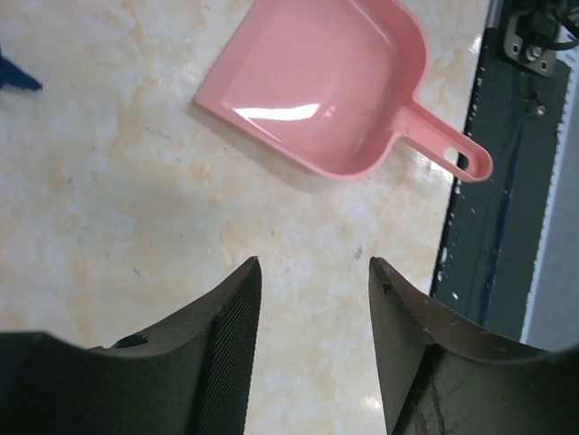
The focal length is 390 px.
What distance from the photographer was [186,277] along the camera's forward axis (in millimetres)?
256

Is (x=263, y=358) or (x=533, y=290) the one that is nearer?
(x=263, y=358)

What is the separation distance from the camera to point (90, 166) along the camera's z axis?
233 mm

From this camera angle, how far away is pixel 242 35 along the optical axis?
260 mm

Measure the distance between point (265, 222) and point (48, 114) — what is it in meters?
0.140

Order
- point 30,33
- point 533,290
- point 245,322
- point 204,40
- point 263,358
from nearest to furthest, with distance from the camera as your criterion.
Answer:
point 245,322 → point 30,33 → point 204,40 → point 263,358 → point 533,290

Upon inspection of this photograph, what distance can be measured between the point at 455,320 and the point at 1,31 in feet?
0.847

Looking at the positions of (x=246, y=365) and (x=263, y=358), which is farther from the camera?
(x=263, y=358)

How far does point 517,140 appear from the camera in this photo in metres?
0.354

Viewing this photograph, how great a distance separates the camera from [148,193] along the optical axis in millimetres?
245

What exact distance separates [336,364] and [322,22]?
0.255 meters

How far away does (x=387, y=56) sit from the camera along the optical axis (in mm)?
301

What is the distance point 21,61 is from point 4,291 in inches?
4.90

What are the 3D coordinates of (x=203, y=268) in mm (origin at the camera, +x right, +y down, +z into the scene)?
(-56, 33, 259)

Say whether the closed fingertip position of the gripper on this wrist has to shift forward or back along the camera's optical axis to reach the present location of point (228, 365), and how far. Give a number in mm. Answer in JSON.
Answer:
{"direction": "back", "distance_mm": 55}

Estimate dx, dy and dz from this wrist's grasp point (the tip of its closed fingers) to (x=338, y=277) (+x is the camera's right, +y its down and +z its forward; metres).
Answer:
(0.028, 0.026, 0.148)

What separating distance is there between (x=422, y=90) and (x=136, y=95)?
0.219m

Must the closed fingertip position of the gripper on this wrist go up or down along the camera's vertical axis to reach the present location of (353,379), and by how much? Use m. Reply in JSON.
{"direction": "down", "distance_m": 0.108}

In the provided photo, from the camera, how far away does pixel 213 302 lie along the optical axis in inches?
3.96

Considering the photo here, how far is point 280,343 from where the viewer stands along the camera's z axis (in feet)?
0.925

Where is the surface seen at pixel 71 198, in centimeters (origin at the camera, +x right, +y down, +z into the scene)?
(-12.4, -1.1, 23.0)

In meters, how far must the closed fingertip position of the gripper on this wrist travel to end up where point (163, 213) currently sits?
0.135

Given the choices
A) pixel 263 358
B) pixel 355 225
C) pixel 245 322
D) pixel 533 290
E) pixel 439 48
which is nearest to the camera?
pixel 245 322

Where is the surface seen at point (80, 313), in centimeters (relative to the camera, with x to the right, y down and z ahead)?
(-12.1, 5.6, 23.4)

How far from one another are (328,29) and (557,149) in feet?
0.879

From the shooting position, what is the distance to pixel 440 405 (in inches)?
2.45

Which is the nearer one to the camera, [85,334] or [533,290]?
[85,334]
